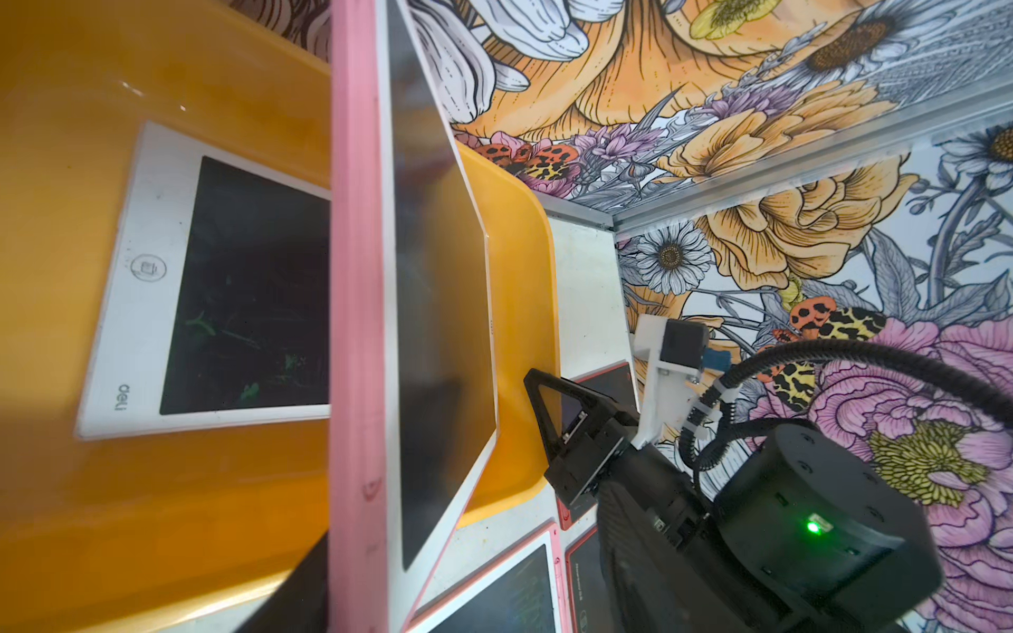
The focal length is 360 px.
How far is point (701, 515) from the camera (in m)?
0.209
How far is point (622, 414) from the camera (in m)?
0.258
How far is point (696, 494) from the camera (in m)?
0.221
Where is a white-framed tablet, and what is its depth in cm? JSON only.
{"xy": [209, 350], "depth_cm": 19.8}
